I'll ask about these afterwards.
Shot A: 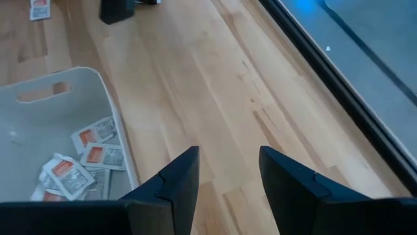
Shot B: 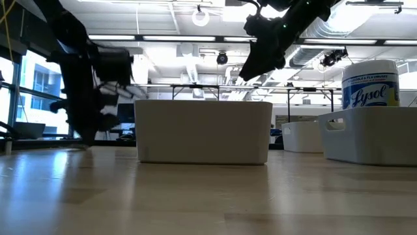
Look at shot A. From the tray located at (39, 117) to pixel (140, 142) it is 0.131 m.
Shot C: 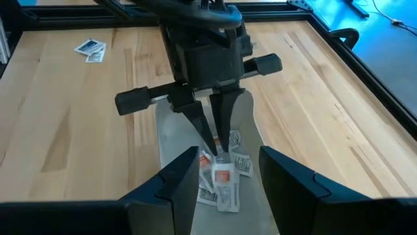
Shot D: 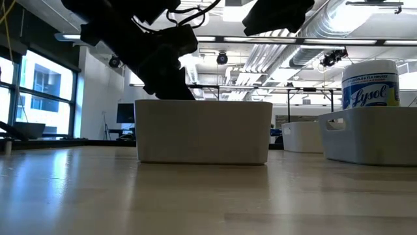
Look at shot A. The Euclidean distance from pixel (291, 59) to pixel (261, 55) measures 0.055 m.
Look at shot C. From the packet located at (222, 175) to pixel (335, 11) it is 3.085 m.
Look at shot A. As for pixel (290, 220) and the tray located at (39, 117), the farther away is the tray located at (39, 117).
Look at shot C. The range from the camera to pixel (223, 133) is 0.249 m.
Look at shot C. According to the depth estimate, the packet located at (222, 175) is 0.300 m from the camera.
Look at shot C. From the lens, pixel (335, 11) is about 2.599 m away.
